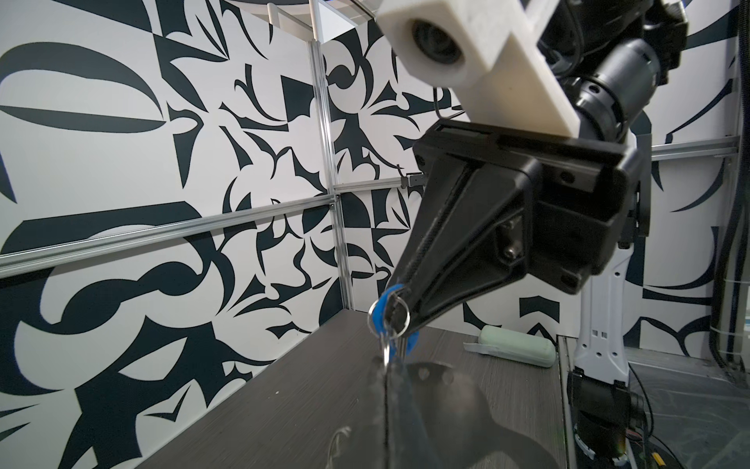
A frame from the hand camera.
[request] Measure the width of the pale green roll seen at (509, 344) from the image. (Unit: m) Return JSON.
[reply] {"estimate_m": 0.069}
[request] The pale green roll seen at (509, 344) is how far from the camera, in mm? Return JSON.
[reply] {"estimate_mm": 661}
